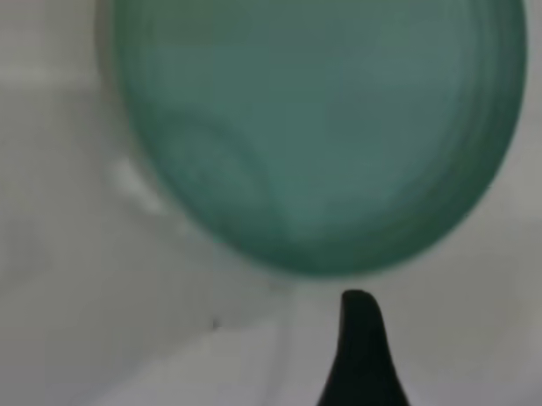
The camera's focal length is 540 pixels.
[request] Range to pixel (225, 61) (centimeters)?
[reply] Roughly 23.8 cm.
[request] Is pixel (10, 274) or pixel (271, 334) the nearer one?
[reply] Pixel (10, 274).
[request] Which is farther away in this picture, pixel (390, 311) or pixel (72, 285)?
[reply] Pixel (390, 311).
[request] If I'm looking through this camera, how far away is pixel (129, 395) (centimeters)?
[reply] Roughly 23.4 cm.
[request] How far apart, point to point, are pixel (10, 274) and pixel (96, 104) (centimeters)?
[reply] Roughly 7.5 cm.
